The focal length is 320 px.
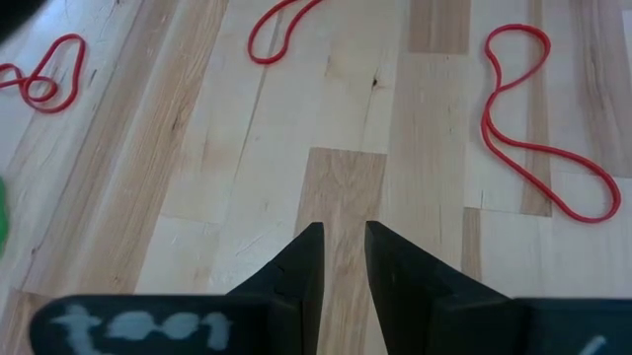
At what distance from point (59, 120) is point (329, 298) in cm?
23.5

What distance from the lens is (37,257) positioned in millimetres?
201

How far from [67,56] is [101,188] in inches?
5.08

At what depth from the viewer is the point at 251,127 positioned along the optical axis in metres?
0.208

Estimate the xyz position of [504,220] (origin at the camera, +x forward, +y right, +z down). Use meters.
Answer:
(0.167, 0.098, 0.021)

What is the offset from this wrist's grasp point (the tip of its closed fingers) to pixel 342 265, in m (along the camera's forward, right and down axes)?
(0.063, 0.003, 0.027)

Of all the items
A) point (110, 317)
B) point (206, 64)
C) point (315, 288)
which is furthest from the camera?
point (206, 64)

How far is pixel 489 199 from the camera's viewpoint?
17.1cm

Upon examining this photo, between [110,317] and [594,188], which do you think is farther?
[594,188]

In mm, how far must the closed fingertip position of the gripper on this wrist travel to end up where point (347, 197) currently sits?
75

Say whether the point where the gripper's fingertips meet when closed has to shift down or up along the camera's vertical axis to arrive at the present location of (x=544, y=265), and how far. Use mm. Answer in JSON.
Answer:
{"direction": "down", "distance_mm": 23}

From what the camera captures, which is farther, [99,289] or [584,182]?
[99,289]

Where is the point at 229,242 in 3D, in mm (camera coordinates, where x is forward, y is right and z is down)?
(186, -51, 36)

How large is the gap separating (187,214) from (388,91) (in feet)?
0.482

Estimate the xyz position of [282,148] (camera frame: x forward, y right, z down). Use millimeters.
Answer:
(200, -22, -20)

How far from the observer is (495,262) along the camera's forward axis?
6.34 inches

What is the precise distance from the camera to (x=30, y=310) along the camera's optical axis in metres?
0.190

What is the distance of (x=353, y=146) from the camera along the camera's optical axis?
193mm

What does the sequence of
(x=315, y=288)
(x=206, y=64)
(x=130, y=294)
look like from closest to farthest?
1. (x=315, y=288)
2. (x=130, y=294)
3. (x=206, y=64)

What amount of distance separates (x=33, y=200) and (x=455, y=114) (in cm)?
28.2

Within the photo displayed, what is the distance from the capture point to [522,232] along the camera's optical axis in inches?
6.44

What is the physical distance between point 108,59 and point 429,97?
242 millimetres

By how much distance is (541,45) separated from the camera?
19.6cm

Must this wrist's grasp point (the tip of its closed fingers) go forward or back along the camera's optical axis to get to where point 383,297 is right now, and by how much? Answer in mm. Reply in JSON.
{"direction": "back", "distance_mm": 25}

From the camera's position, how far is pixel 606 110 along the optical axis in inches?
6.97

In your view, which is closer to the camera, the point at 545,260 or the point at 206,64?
the point at 545,260

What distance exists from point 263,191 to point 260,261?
0.041 m
